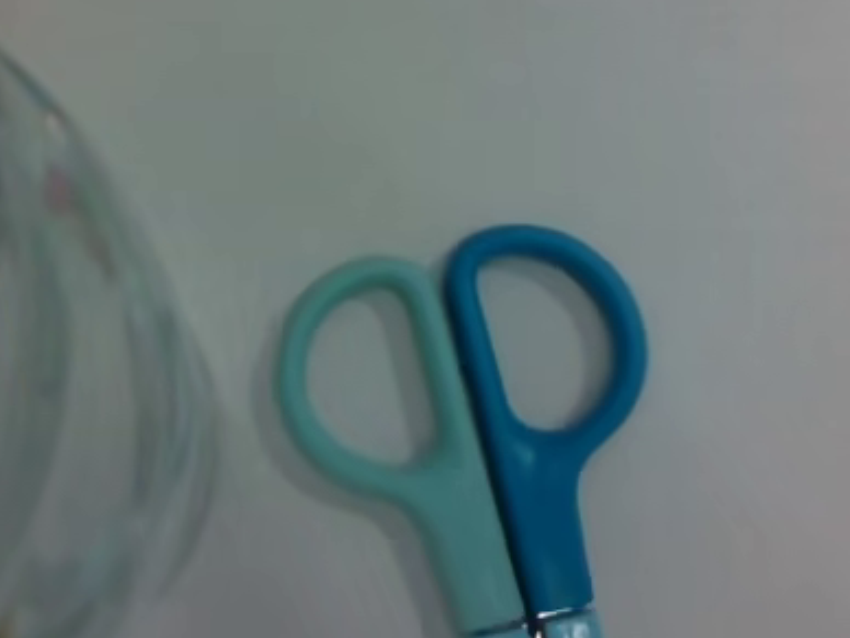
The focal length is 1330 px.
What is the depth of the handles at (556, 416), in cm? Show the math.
True size ≈ 2.4 cm
Edge pixels: (481, 436), (638, 395)
Apparent size = √((638 − 481)² + (436 − 395)²) = 162 px
Depth = focal length × true size ÷ apparent size = 1330 × 2.4 ÷ 162 = 19.7 cm
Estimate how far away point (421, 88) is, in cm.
20.8
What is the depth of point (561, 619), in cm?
18.3
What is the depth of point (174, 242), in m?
0.203
